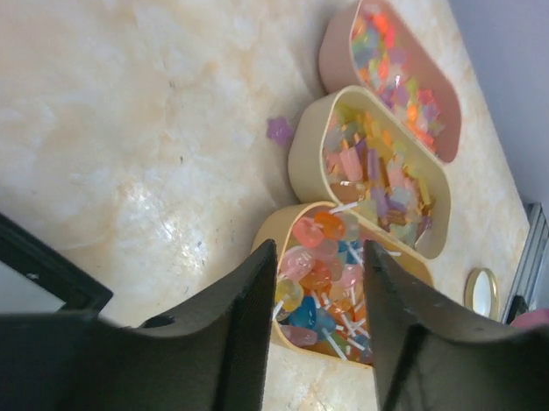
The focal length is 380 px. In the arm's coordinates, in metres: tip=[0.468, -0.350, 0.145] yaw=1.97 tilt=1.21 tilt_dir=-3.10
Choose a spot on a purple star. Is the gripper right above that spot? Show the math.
Purple star: pixel (279, 130)
Going straight down, the gripper lands at: (189, 260)
Gap right in the image: about 0.062 m
Gap up in the image: about 0.102 m
Image right, in the arm's axes = (cos(yaw), sin(yaw)) = (cos(1.97), sin(1.97)) = (-0.389, 0.921)
Image up, in the arm's axes = (-sin(yaw), cos(yaw)) = (-0.921, -0.389)
Move = gap right * image right + gap up * image up = 0.062 * (-0.389, 0.921) + 0.102 * (-0.921, -0.389) = (-0.118, 0.017) m
Target = tip + move = (0.468, -0.350) + (-0.118, 0.017) = (0.350, -0.333) m
Distance to move = sqrt((-0.118)^2 + 0.017^2) = 0.119 m
Lined up (within 0.02 m)? 0.119 >= 0.02, so no
